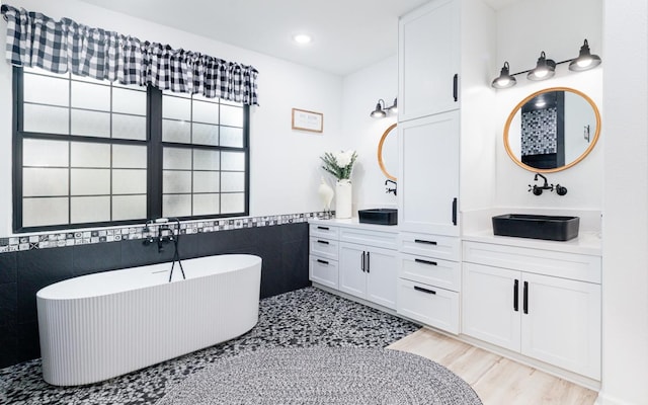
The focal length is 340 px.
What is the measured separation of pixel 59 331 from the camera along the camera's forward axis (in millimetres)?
2111

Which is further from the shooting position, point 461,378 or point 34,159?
point 34,159

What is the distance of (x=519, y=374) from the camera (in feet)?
7.35

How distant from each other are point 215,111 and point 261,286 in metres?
1.98

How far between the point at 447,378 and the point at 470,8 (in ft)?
9.04

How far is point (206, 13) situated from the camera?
9.63 ft

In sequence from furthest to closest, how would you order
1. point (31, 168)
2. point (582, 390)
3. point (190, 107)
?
point (190, 107) → point (31, 168) → point (582, 390)

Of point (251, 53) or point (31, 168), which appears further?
point (251, 53)

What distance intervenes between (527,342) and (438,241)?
919mm

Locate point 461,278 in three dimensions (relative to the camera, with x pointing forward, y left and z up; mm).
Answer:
(2676, -1090, -607)

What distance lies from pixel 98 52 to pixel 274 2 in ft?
4.89

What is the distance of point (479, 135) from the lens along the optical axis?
2.83 metres

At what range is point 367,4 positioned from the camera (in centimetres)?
281

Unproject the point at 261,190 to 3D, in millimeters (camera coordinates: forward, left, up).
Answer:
(3848, 711, 133)

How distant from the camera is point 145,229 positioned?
120 inches

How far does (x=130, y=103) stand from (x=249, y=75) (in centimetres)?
122

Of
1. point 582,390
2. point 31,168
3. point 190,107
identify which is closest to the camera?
point 582,390

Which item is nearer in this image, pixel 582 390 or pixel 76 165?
pixel 582 390

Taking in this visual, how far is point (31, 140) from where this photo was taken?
102 inches

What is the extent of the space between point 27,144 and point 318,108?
2908 millimetres

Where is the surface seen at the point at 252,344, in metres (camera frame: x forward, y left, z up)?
(2.71, 0.57, -1.14)

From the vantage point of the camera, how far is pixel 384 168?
4.03 metres

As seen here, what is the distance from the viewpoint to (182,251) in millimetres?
3273
